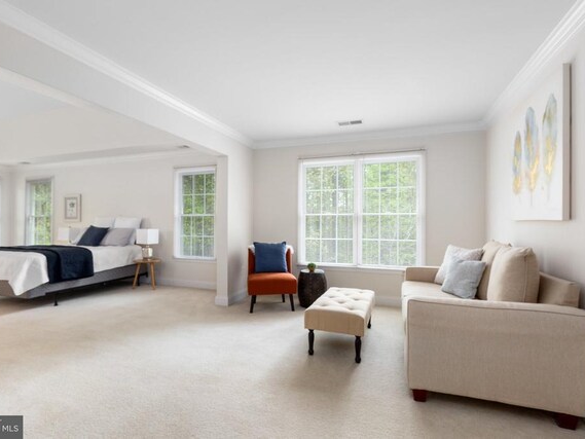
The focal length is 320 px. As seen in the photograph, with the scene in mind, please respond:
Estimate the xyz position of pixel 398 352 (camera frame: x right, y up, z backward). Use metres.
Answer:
(0.97, -1.22, -2.95)

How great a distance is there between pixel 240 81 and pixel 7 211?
7.56 meters

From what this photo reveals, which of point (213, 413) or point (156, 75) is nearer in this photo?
point (213, 413)

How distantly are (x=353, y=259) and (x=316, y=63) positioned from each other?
119 inches

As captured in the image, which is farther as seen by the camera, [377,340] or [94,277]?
[94,277]

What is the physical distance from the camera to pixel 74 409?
1.97 metres

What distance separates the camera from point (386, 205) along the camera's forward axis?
15.7ft

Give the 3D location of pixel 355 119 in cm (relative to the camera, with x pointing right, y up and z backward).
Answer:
(82, 132, -421)

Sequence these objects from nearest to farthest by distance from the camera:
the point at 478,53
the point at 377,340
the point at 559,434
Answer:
the point at 559,434 → the point at 478,53 → the point at 377,340

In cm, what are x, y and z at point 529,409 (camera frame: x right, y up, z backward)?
(153, -123, -211)

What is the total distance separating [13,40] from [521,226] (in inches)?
169

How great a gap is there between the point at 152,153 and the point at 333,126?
3.48 m

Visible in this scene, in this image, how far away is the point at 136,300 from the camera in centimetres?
473

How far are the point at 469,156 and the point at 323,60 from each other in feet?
9.13

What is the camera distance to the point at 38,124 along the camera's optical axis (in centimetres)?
550

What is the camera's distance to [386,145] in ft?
15.6

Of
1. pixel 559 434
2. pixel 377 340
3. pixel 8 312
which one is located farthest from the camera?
pixel 8 312

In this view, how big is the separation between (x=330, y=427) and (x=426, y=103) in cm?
337

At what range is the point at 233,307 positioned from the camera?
4.44 m

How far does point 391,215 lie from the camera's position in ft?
15.7

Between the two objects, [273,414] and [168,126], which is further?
[168,126]

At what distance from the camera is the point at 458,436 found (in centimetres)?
182

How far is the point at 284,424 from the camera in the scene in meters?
1.89
